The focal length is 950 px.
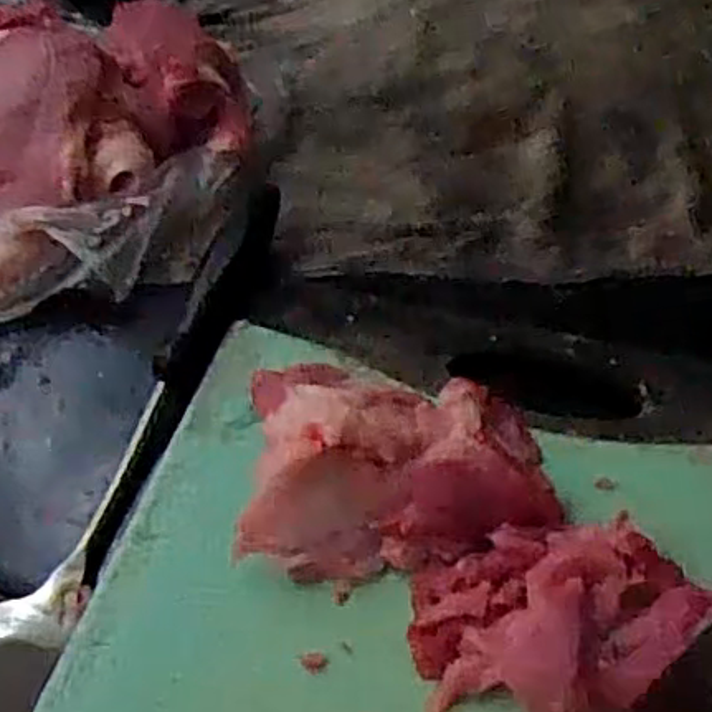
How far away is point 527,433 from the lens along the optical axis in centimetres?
40.7

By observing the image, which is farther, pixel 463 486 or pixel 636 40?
pixel 636 40

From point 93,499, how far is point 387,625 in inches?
5.78

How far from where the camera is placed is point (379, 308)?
1.518 ft

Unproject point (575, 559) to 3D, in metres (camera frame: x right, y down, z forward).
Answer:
(0.082, 0.075, 0.358)

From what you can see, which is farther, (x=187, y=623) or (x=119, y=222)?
(x=119, y=222)

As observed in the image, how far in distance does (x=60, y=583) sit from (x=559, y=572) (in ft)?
0.651

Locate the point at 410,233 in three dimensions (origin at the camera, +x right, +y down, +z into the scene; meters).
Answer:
(0.028, -0.064, 0.496)

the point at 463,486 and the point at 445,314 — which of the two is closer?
the point at 463,486

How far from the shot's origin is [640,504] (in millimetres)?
384

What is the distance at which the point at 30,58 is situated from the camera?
480 millimetres

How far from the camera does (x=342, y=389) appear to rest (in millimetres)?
394

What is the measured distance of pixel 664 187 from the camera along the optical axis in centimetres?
48.5

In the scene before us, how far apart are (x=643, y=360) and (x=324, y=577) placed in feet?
0.565

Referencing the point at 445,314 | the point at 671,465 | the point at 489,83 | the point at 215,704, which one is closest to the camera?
the point at 215,704

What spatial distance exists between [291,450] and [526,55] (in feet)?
0.847

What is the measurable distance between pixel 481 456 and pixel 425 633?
0.232ft

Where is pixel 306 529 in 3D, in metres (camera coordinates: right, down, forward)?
(-0.019, 0.067, 0.370)

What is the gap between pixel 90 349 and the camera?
0.465 m

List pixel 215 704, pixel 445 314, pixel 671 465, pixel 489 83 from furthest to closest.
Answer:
pixel 489 83
pixel 445 314
pixel 671 465
pixel 215 704

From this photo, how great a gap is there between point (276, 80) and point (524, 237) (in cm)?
18.7

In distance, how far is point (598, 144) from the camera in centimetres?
48.8

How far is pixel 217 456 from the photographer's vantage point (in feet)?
1.361
